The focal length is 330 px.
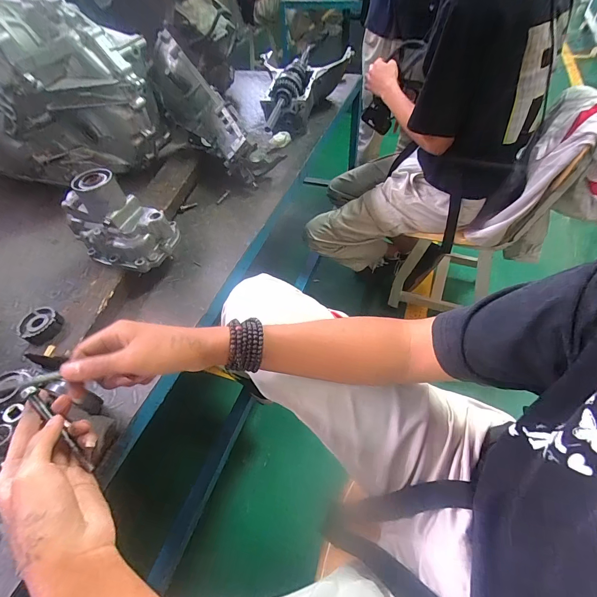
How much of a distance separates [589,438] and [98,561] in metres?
0.40

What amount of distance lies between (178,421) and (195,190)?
0.69m

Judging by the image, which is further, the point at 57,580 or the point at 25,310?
the point at 25,310

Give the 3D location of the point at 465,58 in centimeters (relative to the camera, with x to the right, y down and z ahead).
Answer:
(40.0, -57.6, 78.8)

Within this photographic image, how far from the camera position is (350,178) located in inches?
48.35

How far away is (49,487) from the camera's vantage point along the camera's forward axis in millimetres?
256

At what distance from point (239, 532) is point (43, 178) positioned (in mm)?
1068

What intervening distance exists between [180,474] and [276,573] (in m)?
0.37

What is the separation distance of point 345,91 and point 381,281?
0.78 m

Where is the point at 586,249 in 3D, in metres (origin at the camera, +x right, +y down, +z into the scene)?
(1.166, -0.197, 1.331)

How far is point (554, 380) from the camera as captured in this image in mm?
306

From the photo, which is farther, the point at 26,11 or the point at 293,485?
the point at 293,485

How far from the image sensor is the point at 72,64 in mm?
638

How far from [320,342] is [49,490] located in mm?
278

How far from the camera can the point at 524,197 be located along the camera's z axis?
33.67 inches

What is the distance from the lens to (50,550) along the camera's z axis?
0.775ft

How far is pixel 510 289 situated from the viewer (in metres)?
0.34

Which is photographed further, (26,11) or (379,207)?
(379,207)

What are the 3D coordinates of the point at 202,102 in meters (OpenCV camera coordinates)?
(-0.223, -0.455, 0.763)

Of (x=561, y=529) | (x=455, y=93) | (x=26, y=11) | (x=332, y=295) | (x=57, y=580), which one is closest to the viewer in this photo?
(x=57, y=580)

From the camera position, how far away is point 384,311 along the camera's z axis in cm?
153.3

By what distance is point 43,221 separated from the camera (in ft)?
2.51

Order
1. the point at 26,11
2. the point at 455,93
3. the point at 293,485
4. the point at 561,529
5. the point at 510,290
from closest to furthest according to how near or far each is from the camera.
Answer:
the point at 561,529 < the point at 510,290 < the point at 26,11 < the point at 455,93 < the point at 293,485
